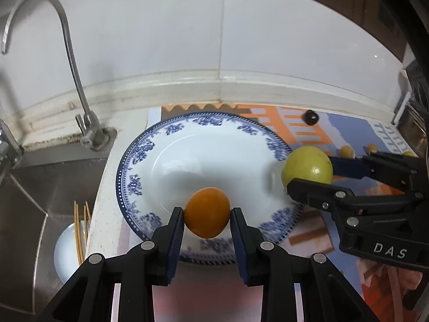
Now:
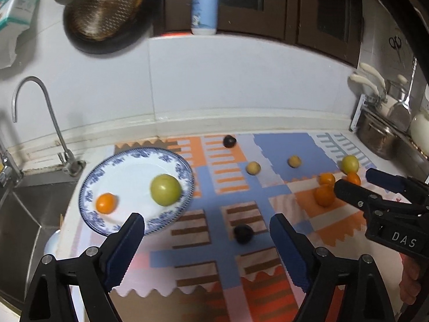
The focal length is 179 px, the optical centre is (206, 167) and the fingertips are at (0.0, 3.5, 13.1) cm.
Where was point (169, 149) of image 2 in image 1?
[247, 118]
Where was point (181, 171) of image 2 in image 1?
[277, 149]
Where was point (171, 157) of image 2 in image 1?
[255, 128]
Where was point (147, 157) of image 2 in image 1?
[219, 126]
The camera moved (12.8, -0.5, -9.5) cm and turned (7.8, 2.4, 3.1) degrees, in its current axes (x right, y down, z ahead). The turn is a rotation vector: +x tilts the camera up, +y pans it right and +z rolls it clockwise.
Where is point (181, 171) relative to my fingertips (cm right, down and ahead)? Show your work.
Match in image 1: (277, 149)
Lens distortion: small
Without the rotation = (277, 149) rotated by (-7.8, -2.4, -3.1) degrees = (268, 170)
Disparity in x = 268 − 181 = 87 px
Pixels from centre = 268 − 206 = 62 px
Depth = (focal length × move right − pixels from centre × move ahead) ÷ disparity = (179 × 12.8 − 62 × (-9.5)) ÷ 87 = (2291.2 − (-589)) ÷ 87 = 2880.2 ÷ 87 = 33.1 cm
Right of the camera = (x − centre x) × depth ÷ focal length = (181 − 206) × 33.1 ÷ 179 = -4.6 cm
Down from the camera = (y − centre y) × depth ÷ focal length = (171 − 167) × 33.1 ÷ 179 = 0.7 cm
Offset = (right, down, depth) − fingertips = (-4.6, 0.7, 33.1) − (0.0, 3.5, 13.1) = (-4.6, -2.8, 20.0) cm
Between the fingers? no
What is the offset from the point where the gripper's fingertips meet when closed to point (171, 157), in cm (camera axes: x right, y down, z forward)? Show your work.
Match in image 1: (255, 128)
Lens distortion: small
Without the rotation = (255, 128) rotated by (-7.8, -2.4, -3.1) degrees = (245, 151)
Disparity in x = 245 − 171 = 74 px
Pixels from centre = 245 − 206 = 39 px
Depth = (focal length × move right − pixels from centre × move ahead) ÷ disparity = (179 × 12.8 − 39 × (-9.5)) ÷ 74 = (2291.2 − (-370.5)) ÷ 74 = 2661.7 ÷ 74 = 36.0 cm
Right of the camera ≈ -7.2 cm
Down from the camera ≈ -1.9 cm
Offset = (right, down, depth) − fingertips = (-7.2, -1.9, 36.0) − (0.0, 3.5, 13.1) = (-7.2, -5.4, 22.9) cm
Between the fingers? no
